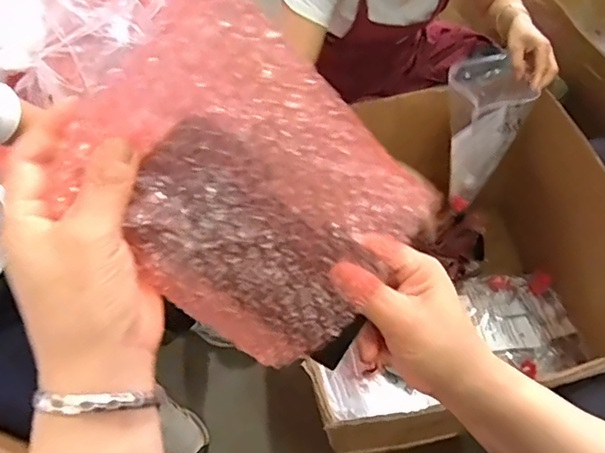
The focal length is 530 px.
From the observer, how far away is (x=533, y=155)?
107.8cm

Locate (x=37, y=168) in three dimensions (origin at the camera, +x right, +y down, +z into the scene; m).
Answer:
(-0.130, -0.029, 0.273)

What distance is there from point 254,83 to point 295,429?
43.53 inches

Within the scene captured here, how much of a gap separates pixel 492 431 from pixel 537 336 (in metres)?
0.876

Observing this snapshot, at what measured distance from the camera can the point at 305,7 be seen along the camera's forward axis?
84.8cm

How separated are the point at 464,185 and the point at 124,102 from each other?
37.44 inches

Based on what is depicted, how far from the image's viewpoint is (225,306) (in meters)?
0.292

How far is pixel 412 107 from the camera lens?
997mm

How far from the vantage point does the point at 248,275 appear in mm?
289

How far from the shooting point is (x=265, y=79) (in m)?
0.255

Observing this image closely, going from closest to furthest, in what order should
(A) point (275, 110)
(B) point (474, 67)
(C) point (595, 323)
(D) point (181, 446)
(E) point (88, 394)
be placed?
(E) point (88, 394) < (A) point (275, 110) < (B) point (474, 67) < (C) point (595, 323) < (D) point (181, 446)

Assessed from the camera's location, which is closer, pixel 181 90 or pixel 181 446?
pixel 181 90

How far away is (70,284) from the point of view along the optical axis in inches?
9.43

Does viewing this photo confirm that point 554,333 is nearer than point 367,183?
No

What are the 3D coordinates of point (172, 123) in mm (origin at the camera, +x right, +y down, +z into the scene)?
(-63, -50, 261)

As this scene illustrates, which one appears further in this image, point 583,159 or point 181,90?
point 583,159

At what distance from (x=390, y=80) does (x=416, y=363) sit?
930mm

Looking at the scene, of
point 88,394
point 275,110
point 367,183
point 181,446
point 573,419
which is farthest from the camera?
point 181,446

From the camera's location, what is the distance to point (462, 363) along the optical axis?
0.312 meters

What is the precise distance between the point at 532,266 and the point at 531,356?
10.74 inches

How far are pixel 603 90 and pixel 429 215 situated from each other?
1.415 feet

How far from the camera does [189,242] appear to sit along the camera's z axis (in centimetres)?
27.8

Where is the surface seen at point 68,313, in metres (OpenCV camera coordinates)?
(-0.100, 0.037, 0.240)
